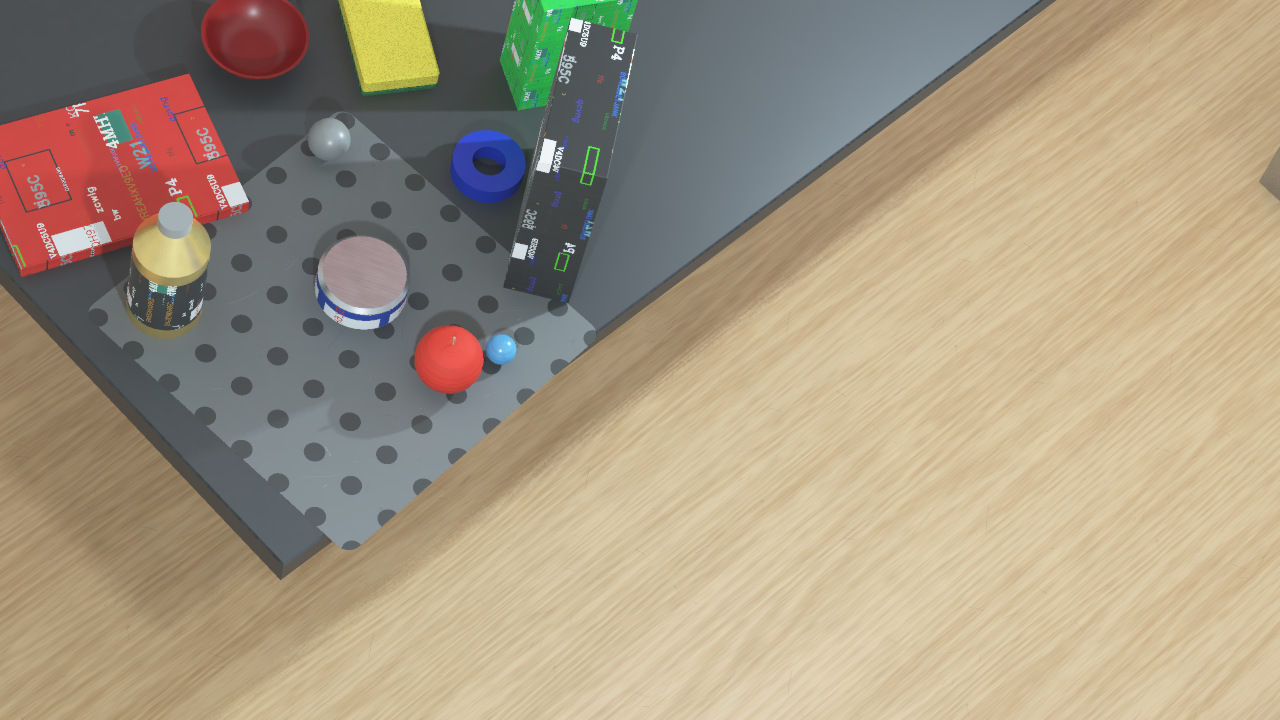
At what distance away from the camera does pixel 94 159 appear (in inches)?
134.32

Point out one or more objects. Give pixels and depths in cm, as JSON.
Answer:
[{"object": "bowl", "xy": [255, 37], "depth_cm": 352.5}]

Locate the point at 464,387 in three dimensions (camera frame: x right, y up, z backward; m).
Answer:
(-0.158, -0.025, -3.345)

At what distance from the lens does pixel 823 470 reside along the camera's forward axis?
4.267 meters

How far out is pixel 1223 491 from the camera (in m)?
4.349

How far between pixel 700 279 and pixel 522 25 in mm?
939

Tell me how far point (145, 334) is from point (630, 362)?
1.043m

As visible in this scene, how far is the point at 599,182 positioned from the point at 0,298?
1152mm

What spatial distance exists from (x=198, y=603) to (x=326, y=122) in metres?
0.789

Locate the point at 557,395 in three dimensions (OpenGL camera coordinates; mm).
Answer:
(-94, -41, -4255)

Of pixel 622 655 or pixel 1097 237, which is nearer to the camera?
pixel 622 655

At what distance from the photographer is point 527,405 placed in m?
4.241

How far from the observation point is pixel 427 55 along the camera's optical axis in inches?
138.79

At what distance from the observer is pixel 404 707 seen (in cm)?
402.4

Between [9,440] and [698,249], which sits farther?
[9,440]

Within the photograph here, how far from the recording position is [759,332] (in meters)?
4.346

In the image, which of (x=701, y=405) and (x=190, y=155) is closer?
(x=190, y=155)

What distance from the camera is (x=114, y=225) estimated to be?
3380 mm
